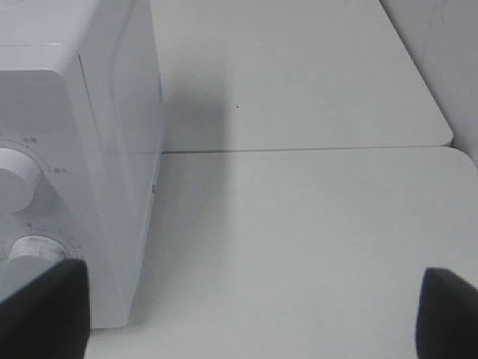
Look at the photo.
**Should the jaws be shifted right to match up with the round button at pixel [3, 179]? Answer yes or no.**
No

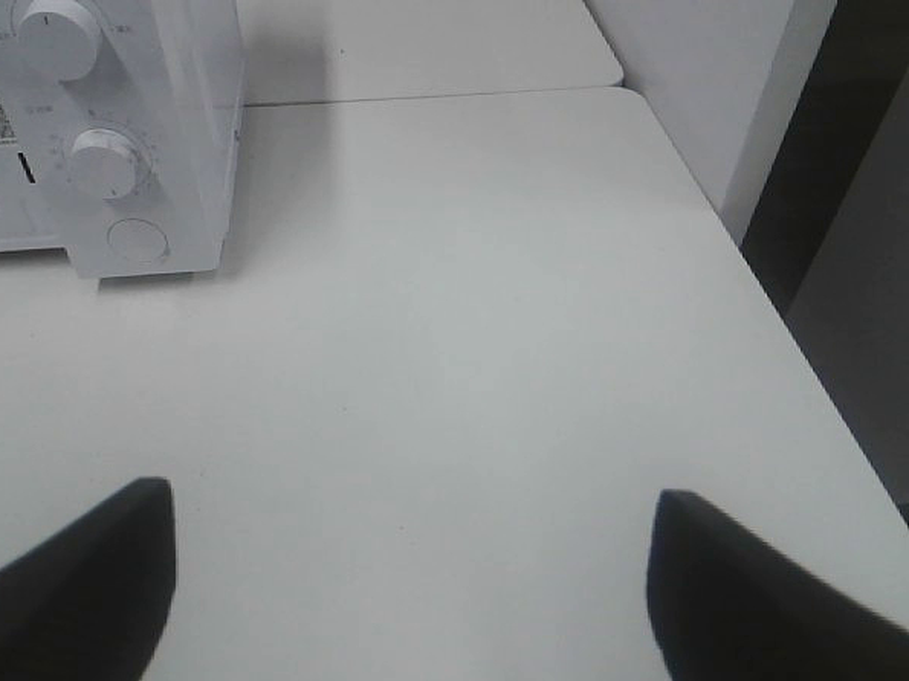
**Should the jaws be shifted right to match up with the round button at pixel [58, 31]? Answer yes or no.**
No

